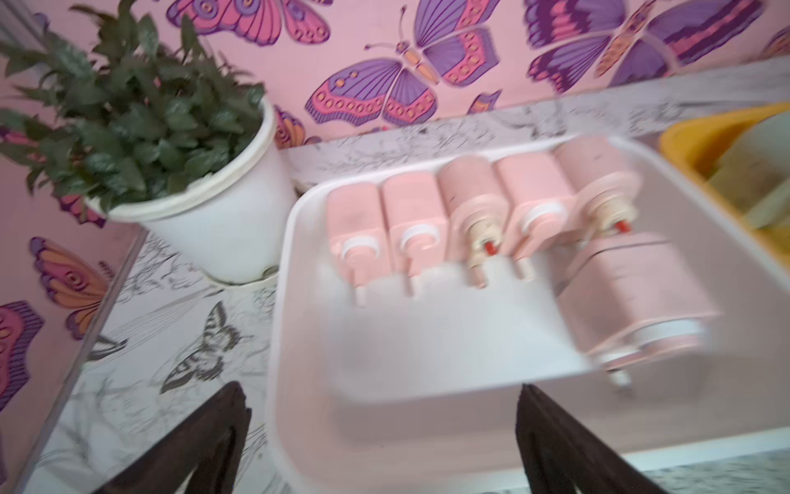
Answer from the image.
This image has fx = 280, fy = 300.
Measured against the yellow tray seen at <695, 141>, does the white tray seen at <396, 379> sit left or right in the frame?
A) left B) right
A
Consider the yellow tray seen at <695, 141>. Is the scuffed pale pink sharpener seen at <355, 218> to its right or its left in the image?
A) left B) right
A
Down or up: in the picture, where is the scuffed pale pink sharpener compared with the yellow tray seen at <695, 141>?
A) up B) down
B
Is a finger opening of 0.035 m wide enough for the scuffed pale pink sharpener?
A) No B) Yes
A
